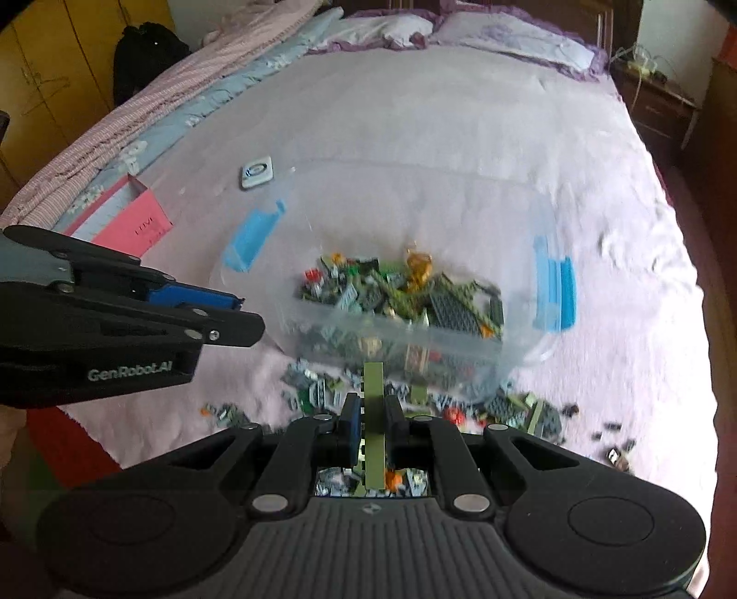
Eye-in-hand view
Locate a long olive-green brick and estimate the distance from the camera (mm). Answer "missing" if you can't see it. -> (374, 414), 119mm
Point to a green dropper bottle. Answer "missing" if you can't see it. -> missing
